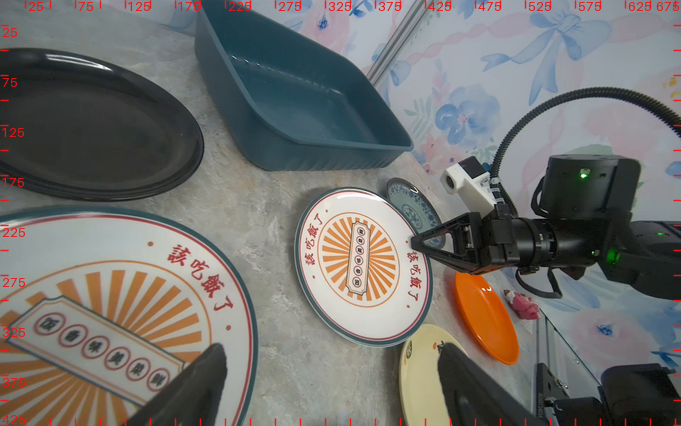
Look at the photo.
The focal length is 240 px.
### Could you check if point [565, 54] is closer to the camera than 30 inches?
yes

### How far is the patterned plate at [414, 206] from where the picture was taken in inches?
about 18.7 inches

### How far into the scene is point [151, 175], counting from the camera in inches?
about 8.0 inches

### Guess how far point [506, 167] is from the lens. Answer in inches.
about 22.9 inches

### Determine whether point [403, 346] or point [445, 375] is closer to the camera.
point [445, 375]

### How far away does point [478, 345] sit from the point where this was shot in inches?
about 14.2 inches

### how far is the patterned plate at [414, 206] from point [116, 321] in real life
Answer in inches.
about 17.6 inches

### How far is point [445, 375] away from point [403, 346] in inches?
about 7.4 inches

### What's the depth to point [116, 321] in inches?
about 5.9 inches

